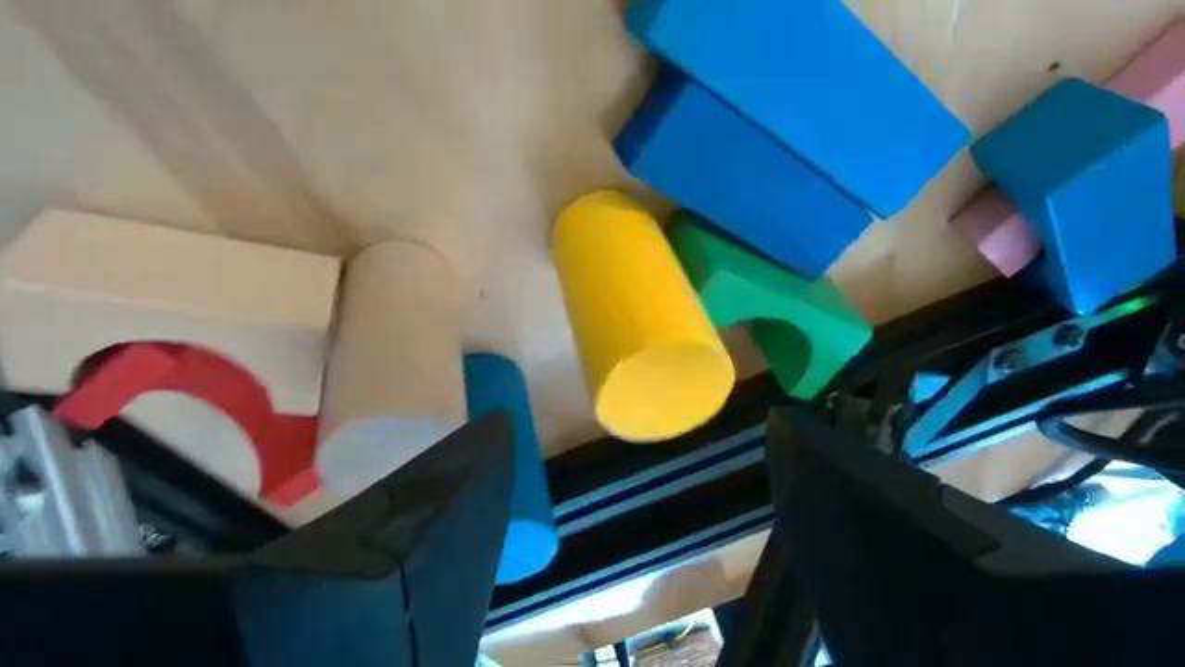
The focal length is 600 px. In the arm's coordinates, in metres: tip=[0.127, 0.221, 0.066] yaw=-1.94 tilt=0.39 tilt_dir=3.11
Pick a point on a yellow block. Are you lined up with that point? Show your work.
Yellow block: pixel (656, 362)
Where the gripper would land: (628, 356)
Offset right in the picture ≈ 0.006 m
Offset up in the picture ≈ -0.002 m
Picture right, in the arm's axes = (cos(yaw), sin(yaw)) = (cos(-1.94), sin(-1.94)) = (-0.361, -0.933)
Picture up, in the arm's axes = (-sin(yaw), cos(yaw)) = (0.933, -0.361)
Move = offset right × picture right + offset up × picture up = 0.006 × (-0.361, -0.933) + (-0.002) × (0.933, -0.361) = (-0.004, -0.005) m
New position = tip + move = (0.127, 0.221) + (-0.004, -0.005) = (0.123, 0.216) m
Length of the move = √((-0.004)² + (-0.005)²) = 0.006 m
Lined up (within 0.02 m)? 0.006 < 0.02, so yes
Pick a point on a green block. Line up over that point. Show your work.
Green block: pixel (811, 332)
Where the gripper would land: (628, 356)
Offset right in the picture ≈ 0.060 m
Offset up in the picture ≈ -0.028 m (measured parallel to the ground, though from here the point appears above the landing spot)
Picture right, in the arm's axes = (cos(yaw), sin(yaw)) = (cos(-1.94), sin(-1.94)) = (-0.361, -0.933)
Picture up, in the arm's axes = (-sin(yaw), cos(yaw)) = (0.933, -0.361)
Move = offset right × picture right + offset up × picture up = 0.060 × (-0.361, -0.933) + (-0.028) × (0.933, -0.361) = (-0.048, -0.046) m
New position = tip + move = (0.127, 0.221) + (-0.048, -0.046) = (0.079, 0.175) m
Length of the move = √((-0.048)² + (-0.046)²) = 0.066 m
Lined up before the move (within 0.02 m)? 0.066 ≥ 0.02, so no
